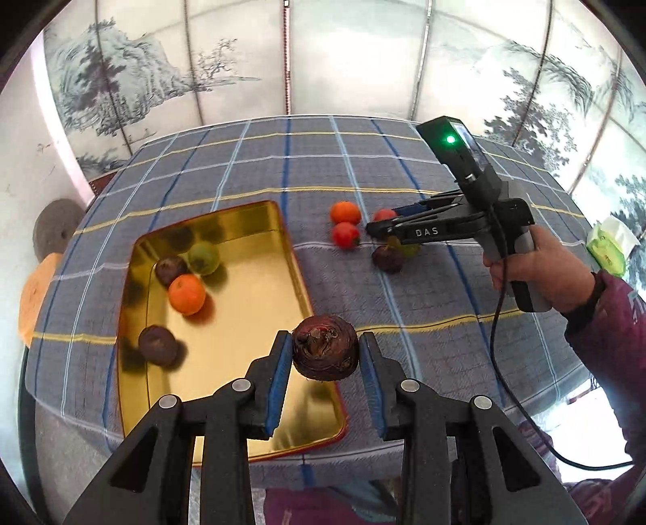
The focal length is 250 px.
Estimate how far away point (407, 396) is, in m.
0.067
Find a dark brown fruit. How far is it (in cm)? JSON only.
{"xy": [325, 352], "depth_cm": 11.0}
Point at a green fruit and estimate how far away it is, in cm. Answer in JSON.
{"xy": [204, 259], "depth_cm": 23.1}
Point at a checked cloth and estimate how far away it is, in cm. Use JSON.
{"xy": [424, 307], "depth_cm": 24.1}
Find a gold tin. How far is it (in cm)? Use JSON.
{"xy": [242, 331], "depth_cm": 22.1}
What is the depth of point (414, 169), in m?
0.398
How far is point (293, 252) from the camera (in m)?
0.219
